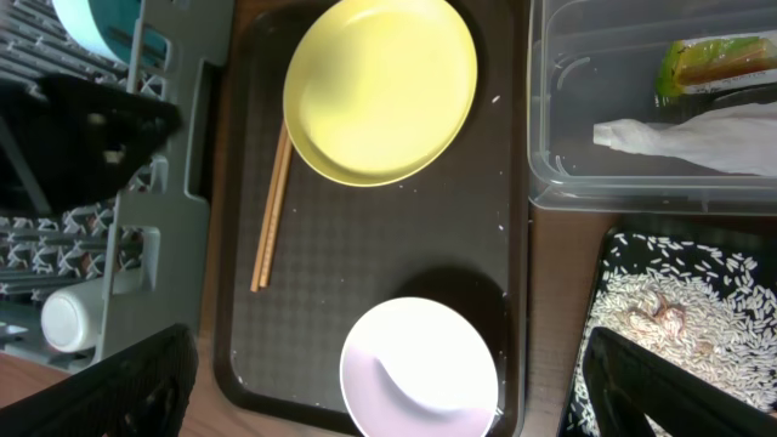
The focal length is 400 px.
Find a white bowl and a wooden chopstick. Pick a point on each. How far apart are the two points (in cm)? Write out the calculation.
White bowl: pixel (419, 382), depth ≈ 32.3 cm
Wooden chopstick: pixel (262, 266), depth ≈ 39.3 cm
Difference in the image plane ≈ 17.4 cm
Depth difference = 39.3 - 32.3 = 7.0 cm
Distance = √(difference in the image plane² + depth difference²) = √(17.4² + 7.0²) = 18.8 cm
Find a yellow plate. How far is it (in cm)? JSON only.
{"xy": [381, 77], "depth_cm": 36.5}
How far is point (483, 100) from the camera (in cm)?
33.2
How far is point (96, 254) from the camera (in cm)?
46.3
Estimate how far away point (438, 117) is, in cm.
34.2
